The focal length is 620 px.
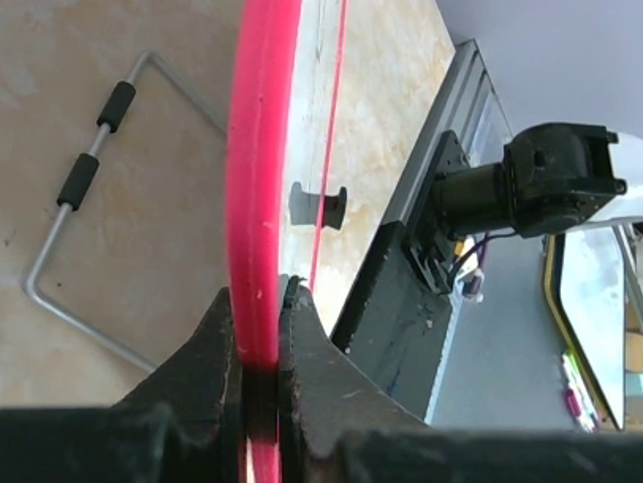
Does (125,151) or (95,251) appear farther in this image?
(125,151)

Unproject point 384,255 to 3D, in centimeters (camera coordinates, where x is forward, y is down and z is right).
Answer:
(51.2, 1.1, 5.0)

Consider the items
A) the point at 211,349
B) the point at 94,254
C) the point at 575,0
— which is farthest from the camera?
the point at 575,0

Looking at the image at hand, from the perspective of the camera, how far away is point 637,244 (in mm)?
1428

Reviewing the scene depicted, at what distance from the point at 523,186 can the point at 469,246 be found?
0.145 meters

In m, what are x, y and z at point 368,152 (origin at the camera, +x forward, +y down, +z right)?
(0.527, -0.075, 0.038)

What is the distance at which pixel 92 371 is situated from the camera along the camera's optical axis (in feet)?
0.866

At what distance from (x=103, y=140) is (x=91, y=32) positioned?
0.181 ft

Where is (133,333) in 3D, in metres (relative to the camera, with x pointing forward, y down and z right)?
(0.286, 0.043, -0.089)

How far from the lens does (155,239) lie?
308 millimetres

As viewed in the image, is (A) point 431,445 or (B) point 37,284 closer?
(A) point 431,445

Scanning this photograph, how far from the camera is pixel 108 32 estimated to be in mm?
300

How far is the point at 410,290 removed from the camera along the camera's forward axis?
54.2 centimetres

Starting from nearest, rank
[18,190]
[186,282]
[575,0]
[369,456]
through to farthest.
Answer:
[369,456], [18,190], [186,282], [575,0]

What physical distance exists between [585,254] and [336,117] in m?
0.748

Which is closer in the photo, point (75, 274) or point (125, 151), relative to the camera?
point (75, 274)

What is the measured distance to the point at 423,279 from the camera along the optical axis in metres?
0.560

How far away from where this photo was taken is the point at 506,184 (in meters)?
0.560

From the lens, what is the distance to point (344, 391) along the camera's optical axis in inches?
3.37

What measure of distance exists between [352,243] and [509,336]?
0.350 m

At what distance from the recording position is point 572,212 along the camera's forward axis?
524mm

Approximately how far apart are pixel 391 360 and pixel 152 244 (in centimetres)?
24.9

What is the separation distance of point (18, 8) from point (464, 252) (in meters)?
0.484
